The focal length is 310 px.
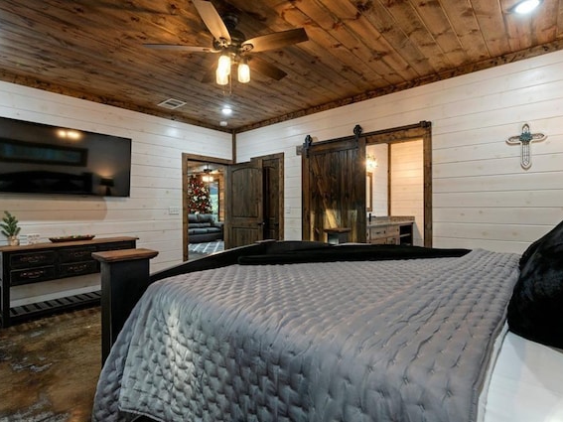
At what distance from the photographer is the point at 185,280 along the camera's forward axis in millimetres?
1420

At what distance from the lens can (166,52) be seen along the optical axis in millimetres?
2976

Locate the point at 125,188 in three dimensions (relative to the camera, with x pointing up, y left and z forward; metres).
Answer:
(0.31, 2.14, 4.27)

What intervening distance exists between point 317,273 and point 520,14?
8.67 ft

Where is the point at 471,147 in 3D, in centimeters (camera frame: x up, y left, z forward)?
(67, -201, 330)

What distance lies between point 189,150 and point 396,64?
333 centimetres

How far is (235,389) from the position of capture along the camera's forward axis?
37.1 inches

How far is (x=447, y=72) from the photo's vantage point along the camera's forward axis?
3431 mm

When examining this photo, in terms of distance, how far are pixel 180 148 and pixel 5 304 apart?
9.60 feet

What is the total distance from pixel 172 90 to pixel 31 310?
296 centimetres

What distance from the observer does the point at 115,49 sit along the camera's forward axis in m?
2.92

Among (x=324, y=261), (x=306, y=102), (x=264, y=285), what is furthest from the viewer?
(x=306, y=102)

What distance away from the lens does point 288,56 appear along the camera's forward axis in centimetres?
308

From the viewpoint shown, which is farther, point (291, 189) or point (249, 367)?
point (291, 189)

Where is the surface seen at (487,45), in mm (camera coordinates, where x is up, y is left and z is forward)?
(1541, -1910, 2889)

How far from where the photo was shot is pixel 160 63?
3185mm

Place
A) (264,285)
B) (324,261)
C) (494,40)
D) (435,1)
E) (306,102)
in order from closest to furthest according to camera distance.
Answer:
1. (264,285)
2. (324,261)
3. (435,1)
4. (494,40)
5. (306,102)

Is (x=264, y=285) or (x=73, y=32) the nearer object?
(x=264, y=285)

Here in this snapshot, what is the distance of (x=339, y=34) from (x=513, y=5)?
4.23ft

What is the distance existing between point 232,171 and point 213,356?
4836mm

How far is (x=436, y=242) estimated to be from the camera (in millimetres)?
3525

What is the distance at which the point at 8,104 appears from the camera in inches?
136

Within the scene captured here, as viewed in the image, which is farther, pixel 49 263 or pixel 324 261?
pixel 49 263
